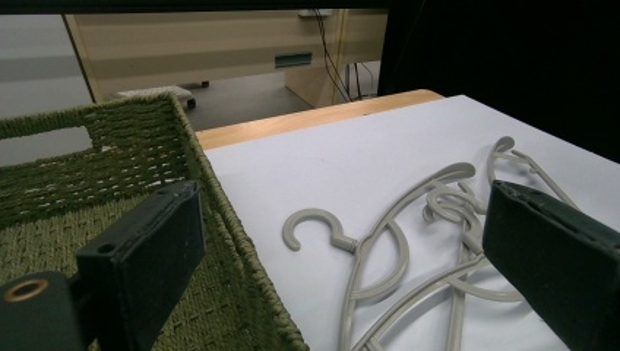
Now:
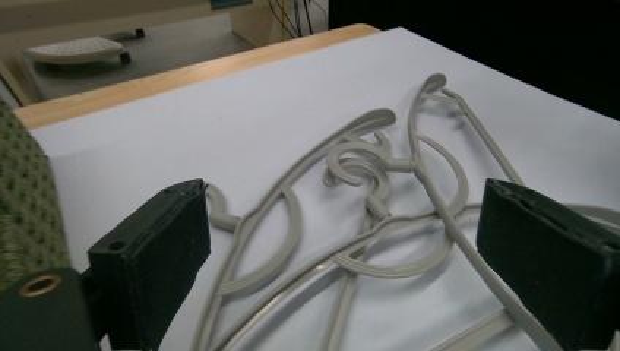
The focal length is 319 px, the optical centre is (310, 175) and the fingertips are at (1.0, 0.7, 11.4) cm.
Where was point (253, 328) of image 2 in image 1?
[389, 328]
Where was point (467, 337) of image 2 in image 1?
out of view
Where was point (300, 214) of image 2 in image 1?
[406, 243]
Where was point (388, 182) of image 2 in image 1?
[478, 223]
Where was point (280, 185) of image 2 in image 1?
[385, 217]
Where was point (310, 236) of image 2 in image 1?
[415, 262]
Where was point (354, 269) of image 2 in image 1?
[464, 289]
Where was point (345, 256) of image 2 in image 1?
[455, 278]
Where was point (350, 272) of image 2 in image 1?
[459, 292]
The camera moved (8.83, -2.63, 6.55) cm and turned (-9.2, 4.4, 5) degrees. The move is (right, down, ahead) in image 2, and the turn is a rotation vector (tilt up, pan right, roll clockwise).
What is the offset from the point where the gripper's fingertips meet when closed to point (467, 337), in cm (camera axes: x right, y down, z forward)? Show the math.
In image 1: out of view, so can't triangulate
Depth by eye ≈ 22.1 cm
Right of the camera = (x − centre x) × depth ÷ focal length = (467 − 310) × 22.1 ÷ 319 = 10.9 cm
Down from the camera = (y − centre y) × depth ÷ focal length = (337 − 175) × 22.1 ÷ 319 = 11.2 cm
From the fingertips = (right, down, depth) − fingertips = (10.9, 11.2, 22.1) − (1.0, 0.7, 11.4) = (9.9, 10.5, 10.7) cm
If I closed now, would that point be between the fingertips? no
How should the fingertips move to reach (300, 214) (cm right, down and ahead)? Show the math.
In image 1: (406, 243)
Lens distortion: small
Without the rotation = (406, 243) rotated by (9.2, -4.4, -5) degrees = (381, 183)
Shift in x = 381 − 300 = 81 px
Pixels from centre = 381 − 310 = 71 px
Depth = (focal length × move right − pixels from centre × move ahead) ÷ shift = (319 × 8.83 − 71 × 6.55) ÷ 81 = (2816.77 − 465.05) ÷ 81 = 2351.72 ÷ 81 = 29.0 cm
Right of the camera = (x − centre x) × depth ÷ focal length = (300 − 310) × 29.0 ÷ 319 = -0.9 cm
Down from the camera = (y − centre y) × depth ÷ focal length = (214 − 175) × 29.0 ÷ 319 = 3.5 cm
From the fingertips = (right, down, depth) − fingertips = (-0.9, 3.5, 29.0) − (1.0, 0.7, 11.4) = (-1.9, 2.8, 17.6) cm
If I closed now, would that point be between the fingertips? no
